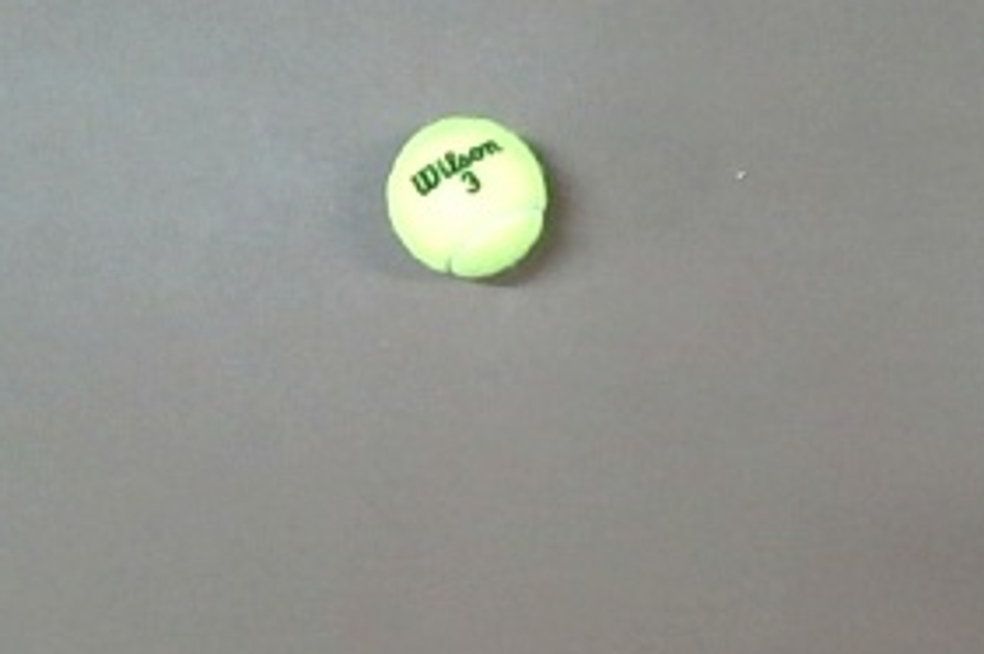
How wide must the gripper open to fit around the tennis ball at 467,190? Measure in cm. 6.5 cm wide.
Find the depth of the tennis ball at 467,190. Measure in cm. It's 57.4 cm away.
